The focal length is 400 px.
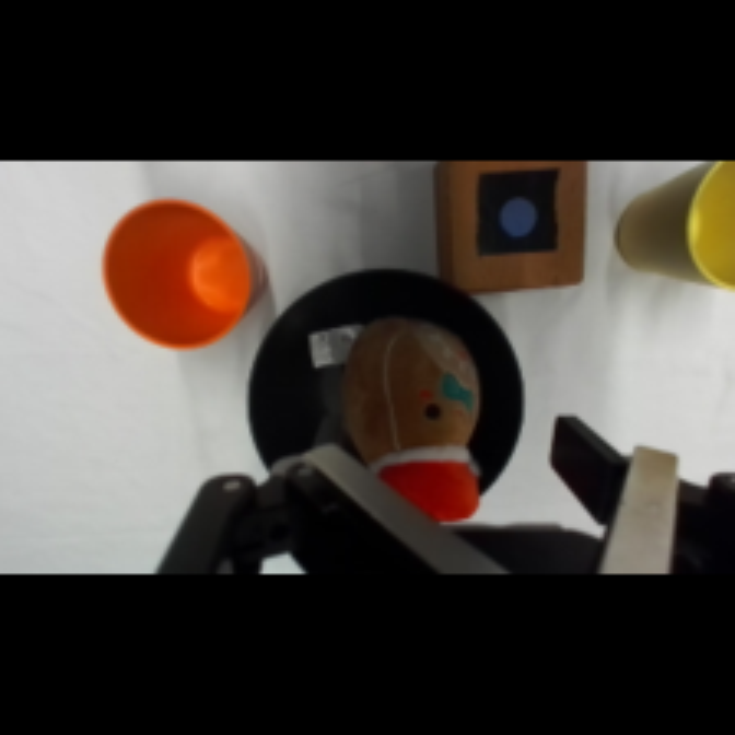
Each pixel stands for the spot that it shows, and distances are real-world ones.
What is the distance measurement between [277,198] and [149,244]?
0.09 m

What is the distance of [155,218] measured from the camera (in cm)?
22.1

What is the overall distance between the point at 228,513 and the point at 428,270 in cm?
23.9

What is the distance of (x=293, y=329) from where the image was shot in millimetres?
251

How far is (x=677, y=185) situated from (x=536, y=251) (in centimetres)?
8.1

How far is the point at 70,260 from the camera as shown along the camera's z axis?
28.8 cm

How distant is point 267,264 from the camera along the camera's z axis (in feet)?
0.95

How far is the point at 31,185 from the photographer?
0.28 m

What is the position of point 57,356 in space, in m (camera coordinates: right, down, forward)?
(-0.238, -0.013, 0.304)

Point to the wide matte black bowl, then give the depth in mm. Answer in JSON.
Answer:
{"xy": [287, 385], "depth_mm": 274}

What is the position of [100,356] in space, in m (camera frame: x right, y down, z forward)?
(-0.206, -0.013, 0.304)

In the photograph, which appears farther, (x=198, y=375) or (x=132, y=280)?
(x=198, y=375)

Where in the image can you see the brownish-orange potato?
[411,401]

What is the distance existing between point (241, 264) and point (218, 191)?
0.05 meters

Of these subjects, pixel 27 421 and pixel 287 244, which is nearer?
pixel 287 244

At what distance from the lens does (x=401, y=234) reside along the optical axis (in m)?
0.28

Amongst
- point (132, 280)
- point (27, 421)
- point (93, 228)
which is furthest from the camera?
point (27, 421)

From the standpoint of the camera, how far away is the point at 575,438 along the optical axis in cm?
13.1

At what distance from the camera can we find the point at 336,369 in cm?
29.8
